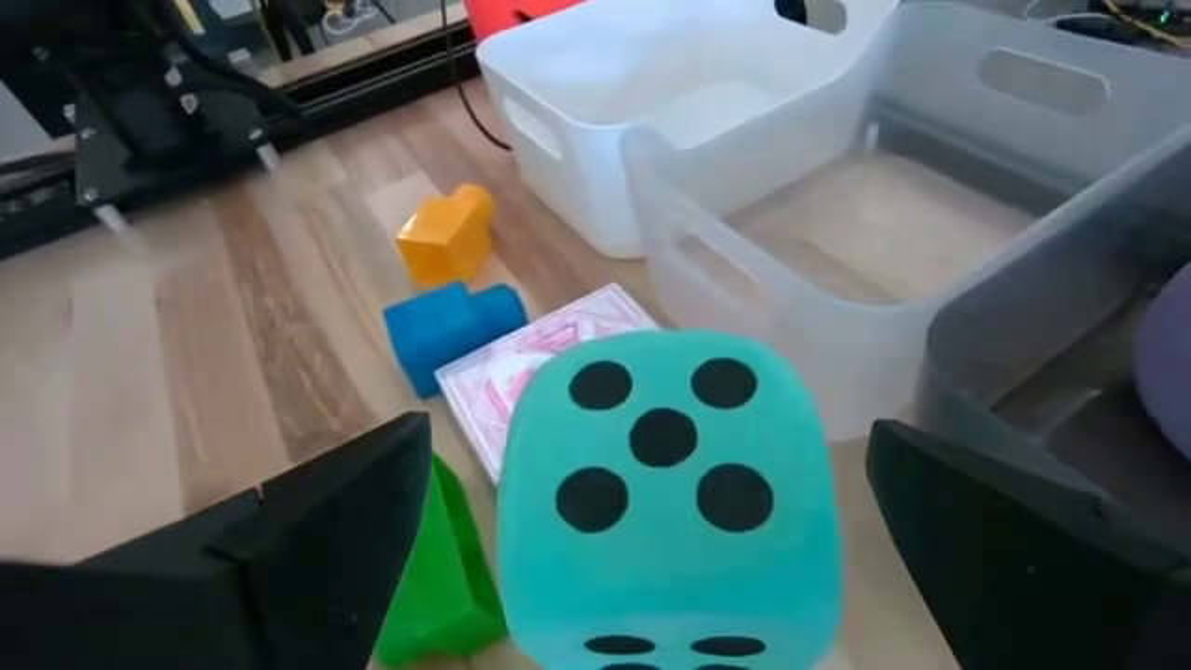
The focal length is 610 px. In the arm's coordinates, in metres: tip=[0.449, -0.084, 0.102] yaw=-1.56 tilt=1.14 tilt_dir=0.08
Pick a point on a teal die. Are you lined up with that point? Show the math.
Teal die: pixel (667, 533)
Spot straight below the gripper: (668, 526)
Error right in the image ≈ 0.000 m
Error up in the image ≈ -0.001 m
Image right, in the arm's axes = (cos(yaw), sin(yaw)) = (cos(-1.56), sin(-1.56)) = (0.011, -1.000)
Image up, in the arm's axes = (-sin(yaw), cos(yaw)) = (1.000, 0.011)
Move = error right · image right + error up · image up = 0.000 · (0.011, -1.000) + (-0.001) · (1.000, 0.011) = (-0.001, 0.000) m
New position = tip + move = (0.449, -0.084) + (-0.001, 0.000) = (0.448, -0.084) m
Distance to move = √((-0.001)² + 0.000²) = 0.001 m
Lined up (within 0.02 m)? 0.001 < 0.02, so yes
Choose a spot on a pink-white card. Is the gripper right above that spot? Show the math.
Pink-white card: pixel (486, 378)
Spot straight below the gripper: (668, 526)
Error right in the image ≈ -0.071 m
Error up in the image ≈ 0.100 m
Image right, in the arm's axes = (cos(yaw), sin(yaw)) = (cos(-1.56), sin(-1.56)) = (0.011, -1.000)
Image up, in the arm's axes = (-sin(yaw), cos(yaw)) = (1.000, 0.011)
Move = error right · image right + error up · image up = -0.071 · (0.011, -1.000) + 0.100 · (1.000, 0.011) = (0.099, 0.072) m
New position = tip + move = (0.449, -0.084) + (0.099, 0.072) = (0.548, -0.012) m
Distance to move = √(0.099² + 0.072²) = 0.122 m
Lined up (within 0.02 m)? 0.122 ≥ 0.02, so no
